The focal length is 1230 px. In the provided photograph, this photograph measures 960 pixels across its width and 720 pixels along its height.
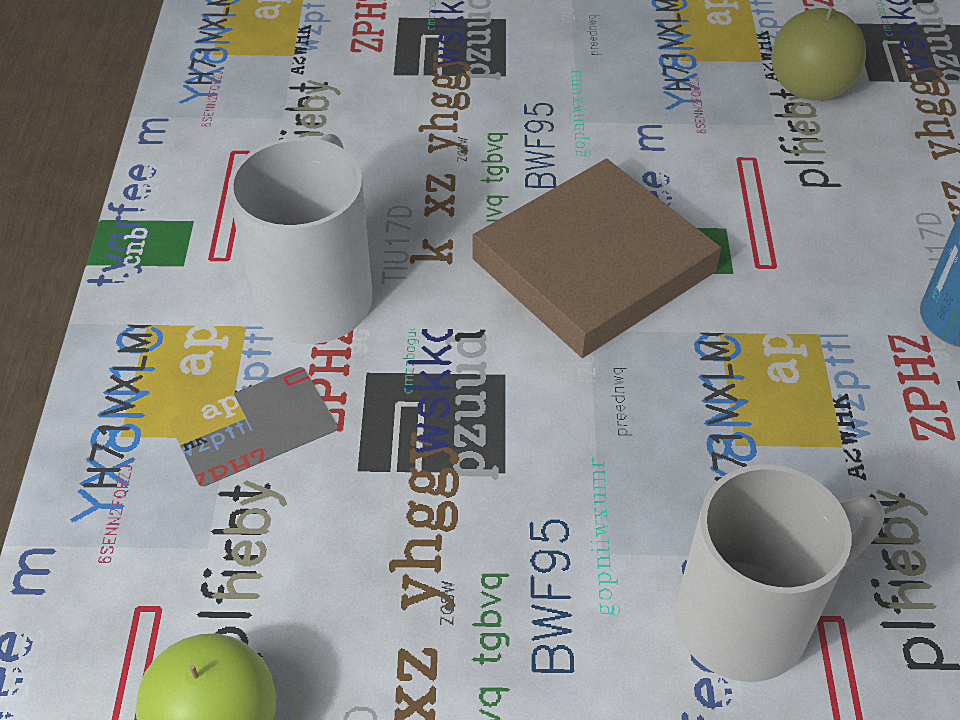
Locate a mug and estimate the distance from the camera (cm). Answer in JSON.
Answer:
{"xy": [307, 260], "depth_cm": 70.7}

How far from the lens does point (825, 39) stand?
0.867 metres

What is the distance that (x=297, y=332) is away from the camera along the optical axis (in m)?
0.756

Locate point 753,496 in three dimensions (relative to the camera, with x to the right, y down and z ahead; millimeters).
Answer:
(136, 68, 614)

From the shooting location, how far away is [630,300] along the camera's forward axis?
0.755 meters

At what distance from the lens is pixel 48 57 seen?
91.64 inches

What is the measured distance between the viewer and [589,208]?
80.6 cm

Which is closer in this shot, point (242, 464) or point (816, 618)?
point (816, 618)

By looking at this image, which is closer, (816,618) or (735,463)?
(816,618)

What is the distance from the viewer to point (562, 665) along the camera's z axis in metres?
0.630

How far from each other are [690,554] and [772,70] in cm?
47.2

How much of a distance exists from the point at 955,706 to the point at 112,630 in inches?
16.95

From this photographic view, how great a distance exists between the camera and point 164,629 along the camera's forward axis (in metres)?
0.642

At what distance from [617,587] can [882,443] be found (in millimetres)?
187

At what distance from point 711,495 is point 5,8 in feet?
7.360

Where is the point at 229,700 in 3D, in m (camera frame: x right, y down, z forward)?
(-0.113, 0.154, 0.559)

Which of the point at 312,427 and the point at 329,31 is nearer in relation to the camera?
the point at 312,427

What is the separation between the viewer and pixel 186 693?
558mm
